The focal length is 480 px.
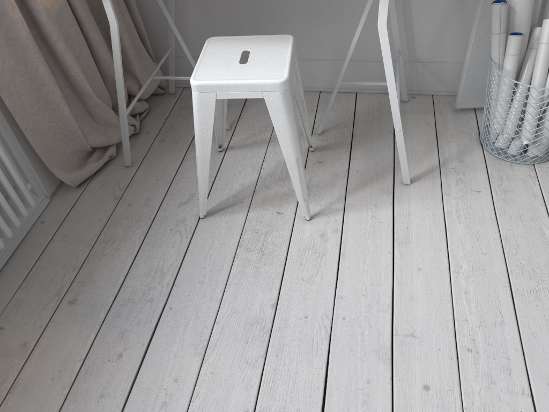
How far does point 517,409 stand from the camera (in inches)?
46.7

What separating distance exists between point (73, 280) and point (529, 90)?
1.74 meters

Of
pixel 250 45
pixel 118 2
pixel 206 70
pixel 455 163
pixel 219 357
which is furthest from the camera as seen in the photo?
pixel 118 2

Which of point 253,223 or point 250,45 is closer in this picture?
point 250,45

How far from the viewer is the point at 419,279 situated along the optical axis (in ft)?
4.87

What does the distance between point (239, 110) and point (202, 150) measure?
2.39 ft

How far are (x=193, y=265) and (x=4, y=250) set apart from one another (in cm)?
68

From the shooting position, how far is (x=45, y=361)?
4.53 ft

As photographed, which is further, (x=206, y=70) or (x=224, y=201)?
(x=224, y=201)

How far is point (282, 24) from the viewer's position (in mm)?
2106

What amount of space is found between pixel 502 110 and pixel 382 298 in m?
0.88

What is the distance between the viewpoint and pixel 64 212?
1.83m

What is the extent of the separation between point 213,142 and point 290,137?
0.66m

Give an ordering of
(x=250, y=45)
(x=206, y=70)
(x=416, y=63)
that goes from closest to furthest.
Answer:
1. (x=206, y=70)
2. (x=250, y=45)
3. (x=416, y=63)

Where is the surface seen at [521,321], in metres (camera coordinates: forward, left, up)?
(1.36, -0.71, -0.33)

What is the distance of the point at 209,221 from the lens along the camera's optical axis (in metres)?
1.73

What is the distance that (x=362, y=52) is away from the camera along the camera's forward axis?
2.13 metres

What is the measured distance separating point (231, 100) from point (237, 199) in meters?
0.69

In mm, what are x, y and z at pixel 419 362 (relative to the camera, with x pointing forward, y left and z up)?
(1293, -394, -431)

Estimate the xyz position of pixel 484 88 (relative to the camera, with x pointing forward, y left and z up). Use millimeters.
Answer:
(1996, -883, 487)

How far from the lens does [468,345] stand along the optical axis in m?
1.32

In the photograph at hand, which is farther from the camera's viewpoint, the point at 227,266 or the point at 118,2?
the point at 118,2

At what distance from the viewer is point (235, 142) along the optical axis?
2.06 metres
